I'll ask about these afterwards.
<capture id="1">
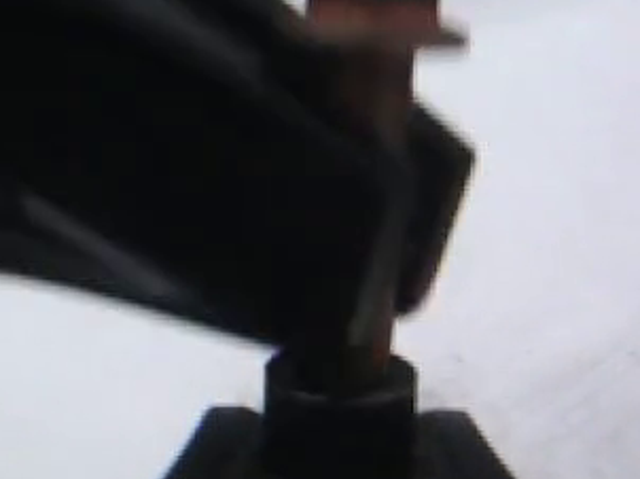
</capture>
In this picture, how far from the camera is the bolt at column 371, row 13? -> approximately 110 mm
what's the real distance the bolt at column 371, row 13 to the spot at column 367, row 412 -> approximately 42 mm
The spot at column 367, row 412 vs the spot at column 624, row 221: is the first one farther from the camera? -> no
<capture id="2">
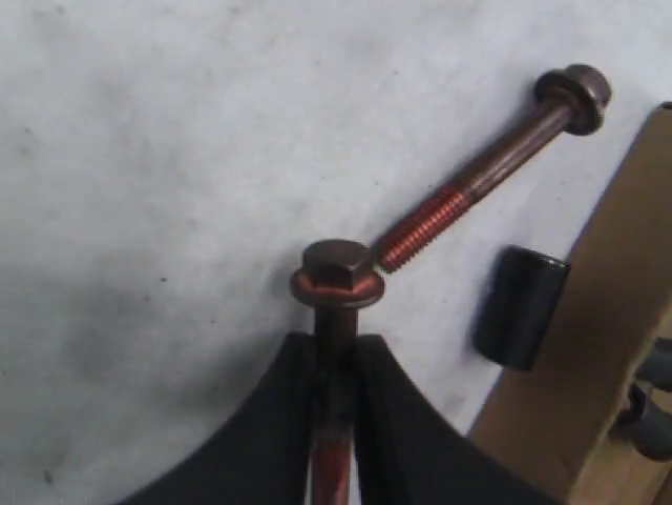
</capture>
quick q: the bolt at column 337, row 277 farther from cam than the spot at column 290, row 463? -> yes
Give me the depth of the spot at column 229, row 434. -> approximately 76 mm
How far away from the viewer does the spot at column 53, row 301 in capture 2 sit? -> approximately 108 mm
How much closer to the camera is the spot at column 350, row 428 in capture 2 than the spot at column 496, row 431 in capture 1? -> 319 mm
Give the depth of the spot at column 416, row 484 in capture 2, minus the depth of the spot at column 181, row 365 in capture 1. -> -437 mm
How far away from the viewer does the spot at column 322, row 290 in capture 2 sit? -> approximately 102 mm
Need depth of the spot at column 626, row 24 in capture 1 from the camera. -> approximately 606 mm
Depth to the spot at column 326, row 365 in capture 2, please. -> approximately 107 mm
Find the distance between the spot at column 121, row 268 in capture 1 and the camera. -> approximately 116 mm
